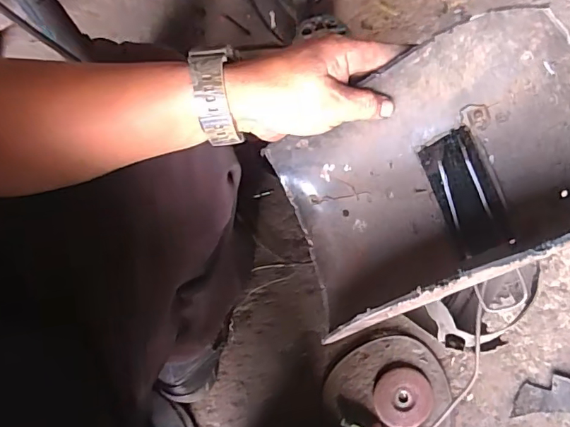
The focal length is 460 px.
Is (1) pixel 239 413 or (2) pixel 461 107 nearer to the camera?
(2) pixel 461 107

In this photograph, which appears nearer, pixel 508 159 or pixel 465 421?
pixel 508 159

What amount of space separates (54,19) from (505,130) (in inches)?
23.63

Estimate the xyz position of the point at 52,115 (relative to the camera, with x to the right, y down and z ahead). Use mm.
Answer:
(-157, -67, 361)

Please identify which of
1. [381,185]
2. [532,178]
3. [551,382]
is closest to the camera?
[532,178]

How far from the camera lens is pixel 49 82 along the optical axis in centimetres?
36.3

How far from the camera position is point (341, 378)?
75.6 cm

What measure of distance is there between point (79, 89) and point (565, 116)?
1.178 ft

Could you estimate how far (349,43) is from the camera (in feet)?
1.15

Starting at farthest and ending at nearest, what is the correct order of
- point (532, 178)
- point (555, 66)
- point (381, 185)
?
point (381, 185)
point (532, 178)
point (555, 66)

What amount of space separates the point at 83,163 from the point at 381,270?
10.11 inches

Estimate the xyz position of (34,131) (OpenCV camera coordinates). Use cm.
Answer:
(-17.0, -5.6, 36.4)

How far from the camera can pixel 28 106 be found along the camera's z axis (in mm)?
363

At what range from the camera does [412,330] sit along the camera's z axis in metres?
0.76

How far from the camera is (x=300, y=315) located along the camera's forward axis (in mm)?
802

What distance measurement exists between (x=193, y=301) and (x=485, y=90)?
0.40 metres

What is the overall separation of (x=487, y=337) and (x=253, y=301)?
1.305 feet

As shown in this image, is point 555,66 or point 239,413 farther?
point 239,413

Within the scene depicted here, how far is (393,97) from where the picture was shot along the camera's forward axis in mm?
379

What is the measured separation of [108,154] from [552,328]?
720mm

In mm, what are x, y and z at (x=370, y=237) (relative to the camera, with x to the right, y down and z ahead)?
(84, 24, 436)

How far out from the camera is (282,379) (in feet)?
2.52

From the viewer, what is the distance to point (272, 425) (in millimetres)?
738
